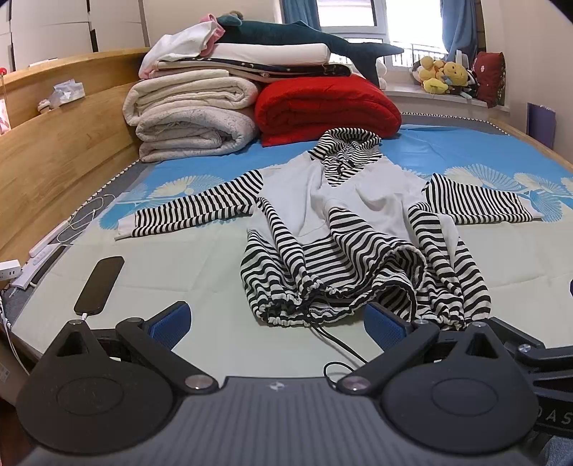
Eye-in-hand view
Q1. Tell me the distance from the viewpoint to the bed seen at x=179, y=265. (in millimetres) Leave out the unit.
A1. 486

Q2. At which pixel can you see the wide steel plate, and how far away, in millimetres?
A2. wide steel plate not found

